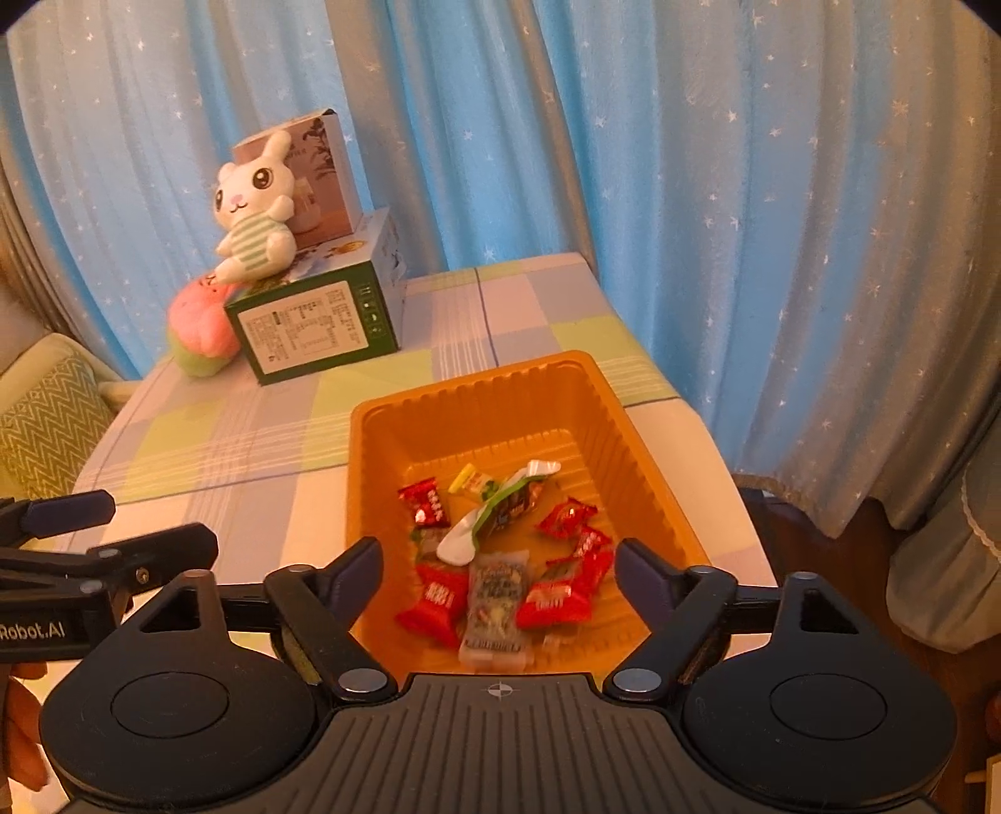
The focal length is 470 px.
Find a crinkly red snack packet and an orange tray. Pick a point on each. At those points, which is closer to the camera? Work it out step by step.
Crinkly red snack packet: at (568, 515), depth ≈ 33.7 cm
Orange tray: at (554, 408), depth ≈ 42.4 cm
Depths: 33.7 < 42.4
Closer: crinkly red snack packet
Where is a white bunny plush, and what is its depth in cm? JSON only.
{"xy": [255, 207], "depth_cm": 46.6}
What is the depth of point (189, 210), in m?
0.761
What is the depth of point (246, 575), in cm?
36.3
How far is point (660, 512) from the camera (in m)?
0.280
